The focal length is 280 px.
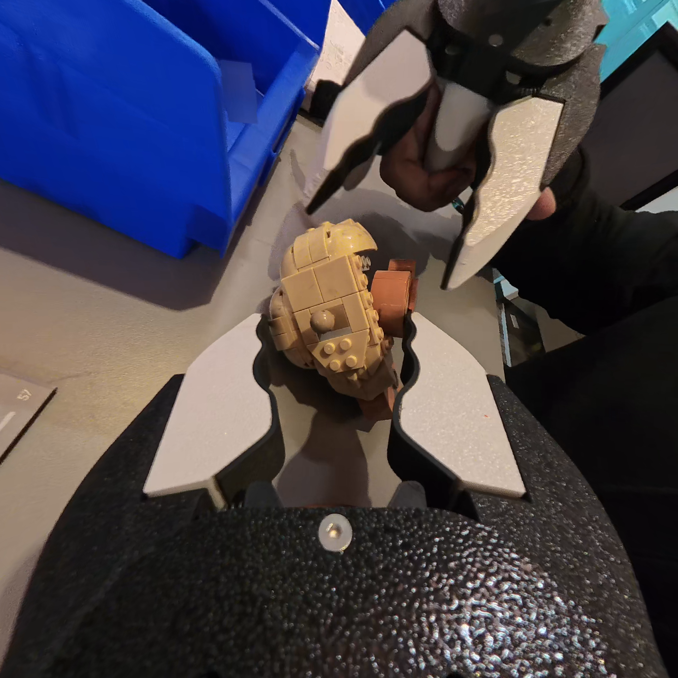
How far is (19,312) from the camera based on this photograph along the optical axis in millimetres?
111

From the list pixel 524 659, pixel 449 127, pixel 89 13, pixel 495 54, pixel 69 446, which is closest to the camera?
pixel 524 659

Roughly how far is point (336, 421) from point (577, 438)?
8.55 inches

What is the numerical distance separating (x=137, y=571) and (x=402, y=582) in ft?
0.14

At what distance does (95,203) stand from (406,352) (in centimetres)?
14.5

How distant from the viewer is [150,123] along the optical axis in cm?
8.4

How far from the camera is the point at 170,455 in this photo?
0.215ft

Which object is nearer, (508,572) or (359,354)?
(508,572)

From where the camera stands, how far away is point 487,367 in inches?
10.86

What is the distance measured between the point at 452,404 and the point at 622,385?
259 millimetres

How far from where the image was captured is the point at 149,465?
0.207 feet

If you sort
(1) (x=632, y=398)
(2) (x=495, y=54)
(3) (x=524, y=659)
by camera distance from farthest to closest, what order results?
(1) (x=632, y=398)
(2) (x=495, y=54)
(3) (x=524, y=659)

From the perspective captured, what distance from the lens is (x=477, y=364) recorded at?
0.09 meters

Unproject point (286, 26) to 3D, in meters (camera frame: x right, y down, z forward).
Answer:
(-0.037, -0.221, 0.201)

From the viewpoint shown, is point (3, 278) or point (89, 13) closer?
point (89, 13)

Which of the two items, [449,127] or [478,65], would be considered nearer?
[478,65]

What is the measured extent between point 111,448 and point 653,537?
272 mm

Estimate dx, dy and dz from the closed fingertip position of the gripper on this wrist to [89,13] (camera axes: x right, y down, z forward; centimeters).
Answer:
(-5.5, -6.2, -7.9)

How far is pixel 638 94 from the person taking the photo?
1.711 ft

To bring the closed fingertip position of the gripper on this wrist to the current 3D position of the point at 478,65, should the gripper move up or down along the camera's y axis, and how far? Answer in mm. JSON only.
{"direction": "up", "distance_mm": 118}

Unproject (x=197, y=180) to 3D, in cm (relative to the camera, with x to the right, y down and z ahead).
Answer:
(-4.9, -5.5, 10.0)

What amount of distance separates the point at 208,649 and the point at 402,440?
4.9 centimetres

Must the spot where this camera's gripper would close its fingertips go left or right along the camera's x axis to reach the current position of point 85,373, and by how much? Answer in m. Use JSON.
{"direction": "left", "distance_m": 0.101}

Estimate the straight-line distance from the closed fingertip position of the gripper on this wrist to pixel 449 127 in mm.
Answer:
132

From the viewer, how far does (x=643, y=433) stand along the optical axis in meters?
0.20

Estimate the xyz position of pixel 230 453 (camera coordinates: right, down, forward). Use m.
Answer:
(-0.025, 0.027, 0.066)

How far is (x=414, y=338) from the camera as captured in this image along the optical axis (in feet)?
0.35
